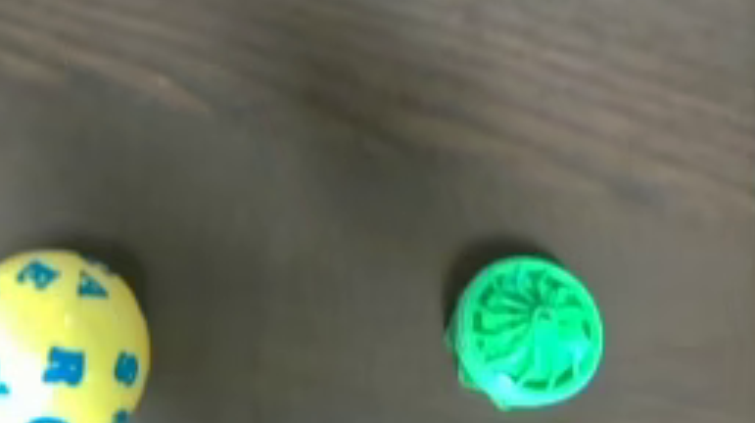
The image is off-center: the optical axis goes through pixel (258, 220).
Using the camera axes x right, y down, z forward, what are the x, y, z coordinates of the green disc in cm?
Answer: (9.0, 3.6, 32.7)
